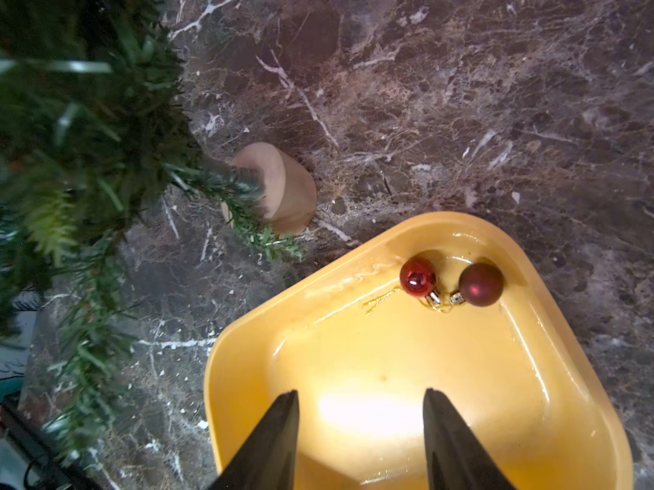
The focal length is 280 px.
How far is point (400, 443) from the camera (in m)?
0.210
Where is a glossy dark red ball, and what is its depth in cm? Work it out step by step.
Pixel: (481, 281)
Opposite edges: (479, 305), (483, 263)
Size in the image = √((483 - 479)² + (305 - 263)²) = 42 px
True size ≈ 2.6 cm
Depth = focal length · true size / size in the image = 280 · 2.6 / 42 = 17.3 cm
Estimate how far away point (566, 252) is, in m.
0.185
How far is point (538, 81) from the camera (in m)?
0.202
